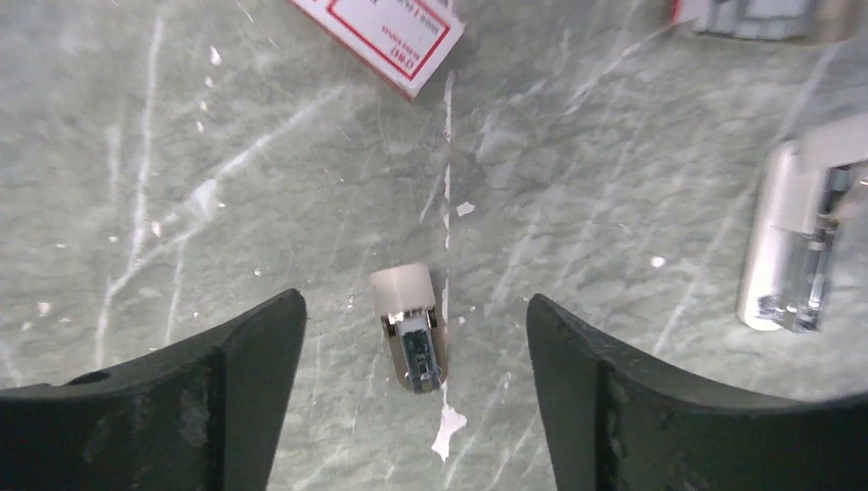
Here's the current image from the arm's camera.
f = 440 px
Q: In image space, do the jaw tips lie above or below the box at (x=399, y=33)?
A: Below.
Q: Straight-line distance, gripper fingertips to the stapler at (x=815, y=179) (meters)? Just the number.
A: 0.204
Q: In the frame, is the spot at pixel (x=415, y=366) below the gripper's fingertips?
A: Yes.
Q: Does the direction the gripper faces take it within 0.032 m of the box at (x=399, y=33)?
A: No.
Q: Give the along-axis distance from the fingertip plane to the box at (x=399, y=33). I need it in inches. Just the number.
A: 3.9
